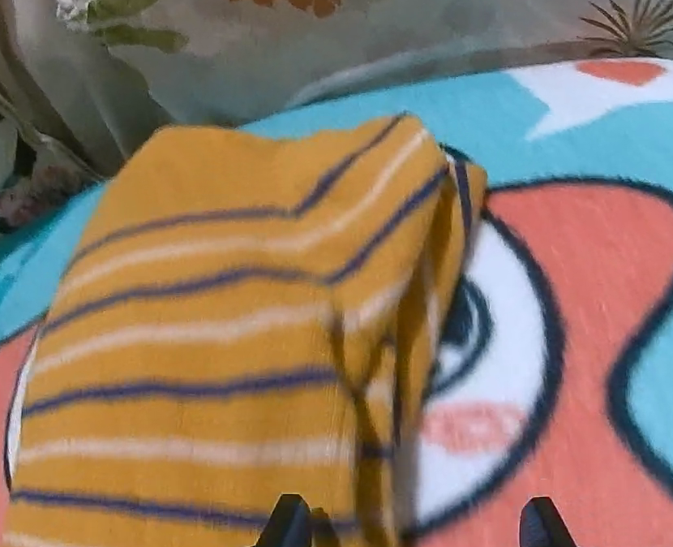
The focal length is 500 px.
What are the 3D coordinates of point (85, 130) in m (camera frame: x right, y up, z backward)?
(-0.268, 0.162, -0.469)

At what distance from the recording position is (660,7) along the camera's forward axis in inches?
10.52

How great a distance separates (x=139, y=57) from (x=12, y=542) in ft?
1.122

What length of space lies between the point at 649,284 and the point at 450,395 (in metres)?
0.100

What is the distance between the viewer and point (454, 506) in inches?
6.30

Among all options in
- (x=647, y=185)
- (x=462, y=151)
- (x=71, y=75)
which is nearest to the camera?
(x=647, y=185)

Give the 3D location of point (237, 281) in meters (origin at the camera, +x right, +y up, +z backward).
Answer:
(-0.036, -0.002, -0.182)

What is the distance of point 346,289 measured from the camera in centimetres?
17.2

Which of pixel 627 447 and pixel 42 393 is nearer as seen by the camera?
pixel 627 447

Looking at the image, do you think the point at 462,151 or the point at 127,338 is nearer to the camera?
the point at 127,338

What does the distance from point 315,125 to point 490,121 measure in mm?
127

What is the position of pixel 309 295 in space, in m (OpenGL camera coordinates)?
(-0.009, -0.007, -0.163)

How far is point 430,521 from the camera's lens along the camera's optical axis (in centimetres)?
16.0

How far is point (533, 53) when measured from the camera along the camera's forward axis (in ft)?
1.029

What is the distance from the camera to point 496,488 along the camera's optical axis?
158mm

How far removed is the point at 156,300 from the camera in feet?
0.634

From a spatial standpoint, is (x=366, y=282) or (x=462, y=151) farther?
(x=462, y=151)

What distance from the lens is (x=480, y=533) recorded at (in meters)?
0.150

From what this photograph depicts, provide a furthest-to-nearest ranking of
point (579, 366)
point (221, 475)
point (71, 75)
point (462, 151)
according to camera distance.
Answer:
point (71, 75), point (462, 151), point (579, 366), point (221, 475)

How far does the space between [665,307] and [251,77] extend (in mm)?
321

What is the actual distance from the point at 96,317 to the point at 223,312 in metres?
0.072

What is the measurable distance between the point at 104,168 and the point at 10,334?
22.3cm

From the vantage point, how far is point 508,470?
161 millimetres
